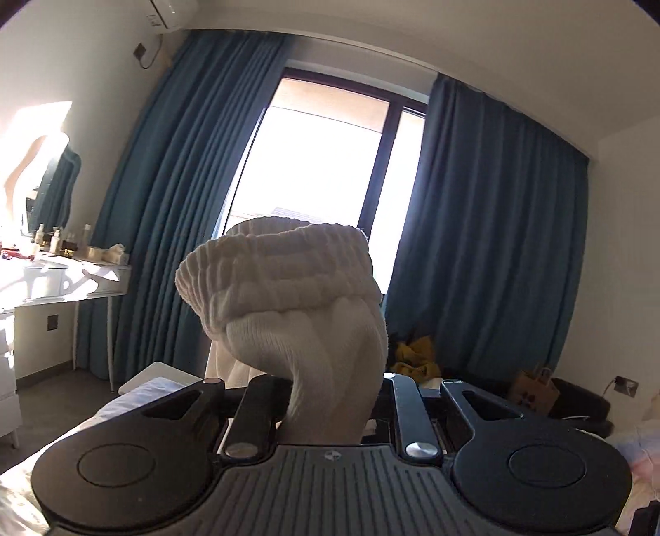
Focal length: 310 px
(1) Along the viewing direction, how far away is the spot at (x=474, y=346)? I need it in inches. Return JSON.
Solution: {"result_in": 64.2}
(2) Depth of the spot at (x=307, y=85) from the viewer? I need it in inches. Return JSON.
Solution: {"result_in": 68.8}
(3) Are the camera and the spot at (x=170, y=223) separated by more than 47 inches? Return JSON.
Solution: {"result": true}
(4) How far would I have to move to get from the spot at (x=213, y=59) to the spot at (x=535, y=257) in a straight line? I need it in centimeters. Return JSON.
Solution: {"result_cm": 243.6}
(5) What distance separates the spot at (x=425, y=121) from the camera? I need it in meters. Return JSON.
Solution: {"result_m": 1.556}
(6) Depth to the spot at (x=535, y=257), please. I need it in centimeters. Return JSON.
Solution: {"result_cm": 162.1}
